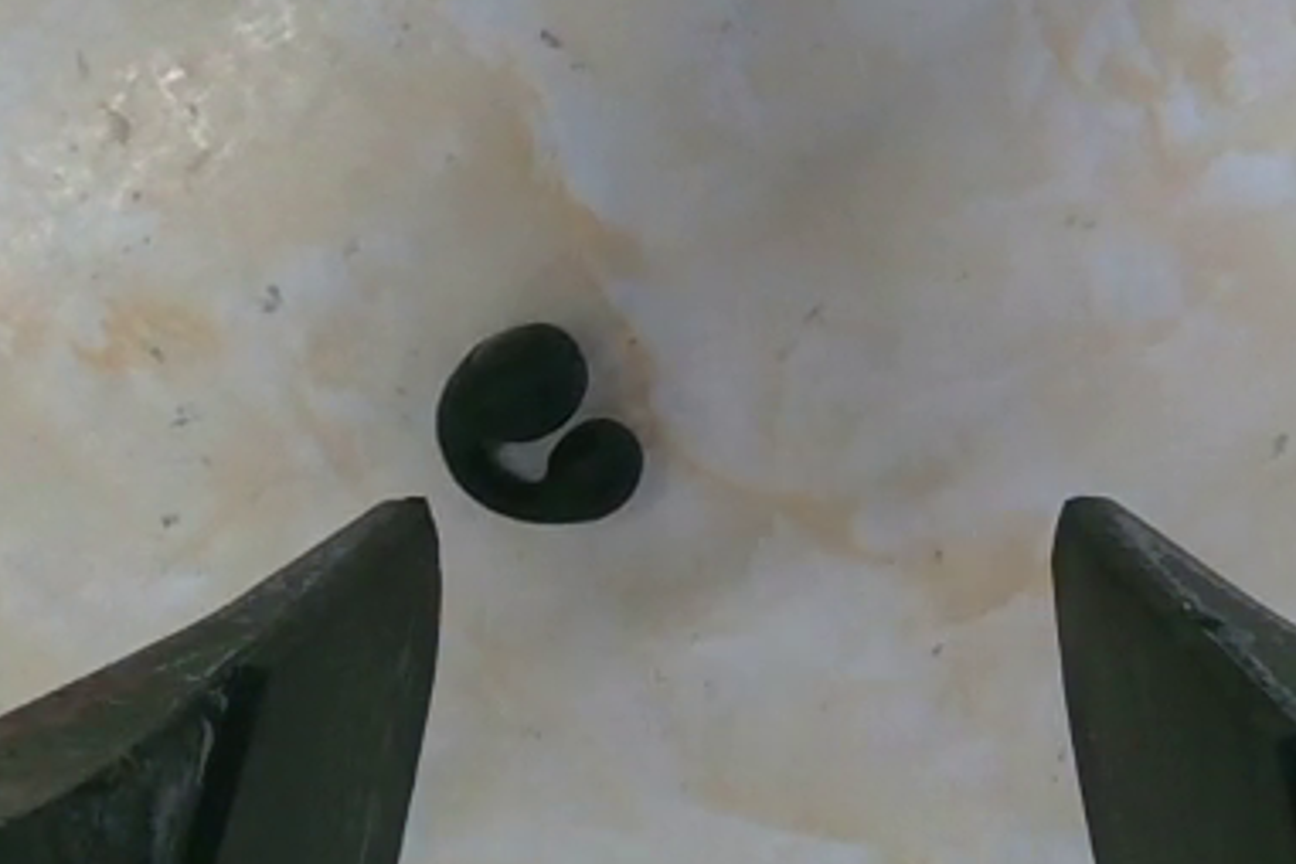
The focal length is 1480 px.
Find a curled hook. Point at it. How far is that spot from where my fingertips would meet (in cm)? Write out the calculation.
Where the fingertips would meet: at (747, 533), depth ≈ 14.9 cm
Curled hook: at (511, 396), depth ≈ 18.6 cm
Forward = object depth − fingertip depth = 18.6 − 14.9 = 3.7 cm
Right of the fingertips ≈ -3.1 cm
Down from the fingertips ≈ -1.2 cm
Straight-line distance = √(forward² + right² + down²) = √(3.7² + (-3.1)² + (-1.2)²) = 5.0 cm
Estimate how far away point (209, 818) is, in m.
0.086
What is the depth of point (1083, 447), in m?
0.205
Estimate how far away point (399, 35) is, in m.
0.179
